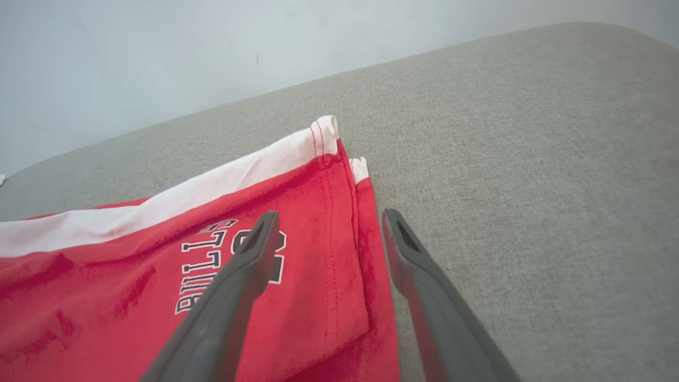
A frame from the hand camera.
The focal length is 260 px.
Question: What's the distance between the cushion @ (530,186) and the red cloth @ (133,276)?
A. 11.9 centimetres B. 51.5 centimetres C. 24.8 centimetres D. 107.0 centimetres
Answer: C. 24.8 centimetres

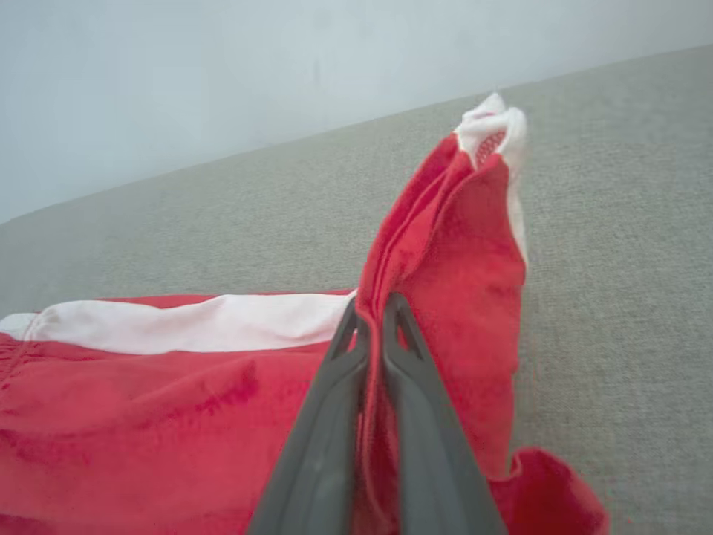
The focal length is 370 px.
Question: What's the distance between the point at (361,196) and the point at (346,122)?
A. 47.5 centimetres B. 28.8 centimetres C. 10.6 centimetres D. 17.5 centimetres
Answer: B. 28.8 centimetres

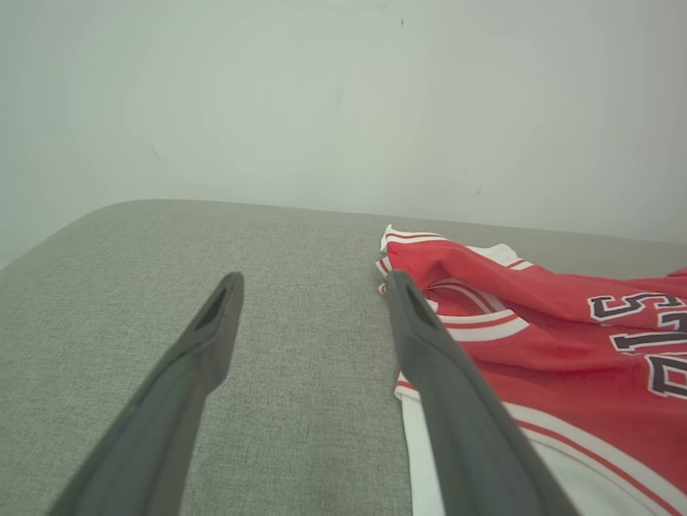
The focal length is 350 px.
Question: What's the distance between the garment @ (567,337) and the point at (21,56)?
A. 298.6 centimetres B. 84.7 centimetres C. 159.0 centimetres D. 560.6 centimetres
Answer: B. 84.7 centimetres

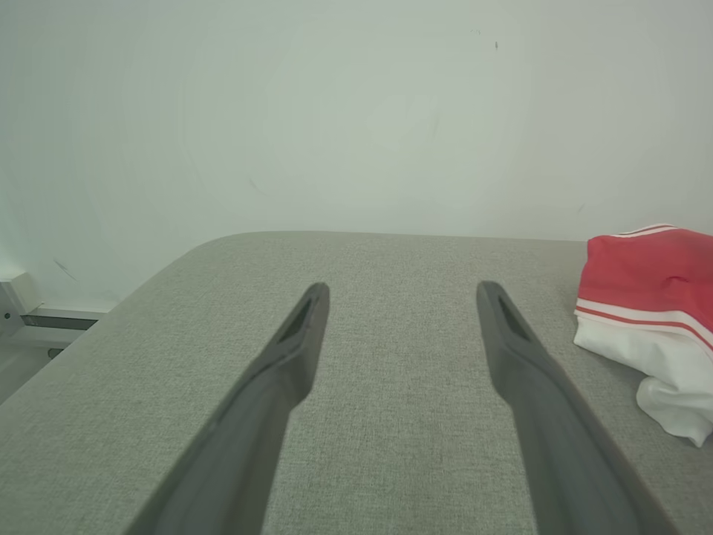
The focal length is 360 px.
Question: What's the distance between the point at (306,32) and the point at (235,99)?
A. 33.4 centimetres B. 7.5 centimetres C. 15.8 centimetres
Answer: C. 15.8 centimetres

